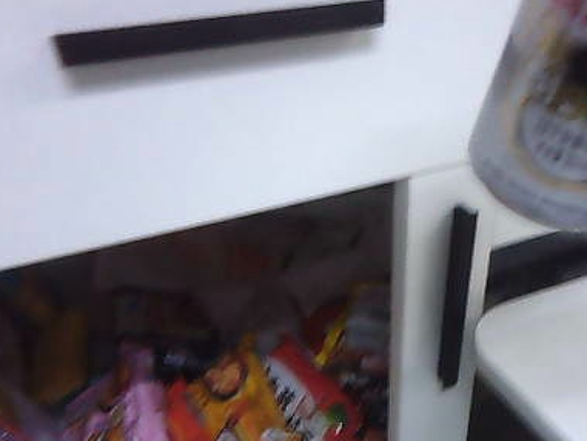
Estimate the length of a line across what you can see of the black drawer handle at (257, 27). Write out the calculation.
Real size ≈ 14.6 cm
Edge pixels: (58, 50), (384, 13)
Size in the image = √((384 - 58)² + (50 - 13)²) = 328 px
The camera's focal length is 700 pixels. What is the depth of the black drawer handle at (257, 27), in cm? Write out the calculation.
Distance = focal length × real size / size in the image = 700 × 14.6 / 328 = 31.2 cm
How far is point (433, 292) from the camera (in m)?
0.472
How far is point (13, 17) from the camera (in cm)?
27.5
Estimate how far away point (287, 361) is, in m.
0.748
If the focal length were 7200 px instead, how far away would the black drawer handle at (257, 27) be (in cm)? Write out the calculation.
Distance = focal length × real size / size in the image = 7200 × 14.6 / 328 = 320.5 cm
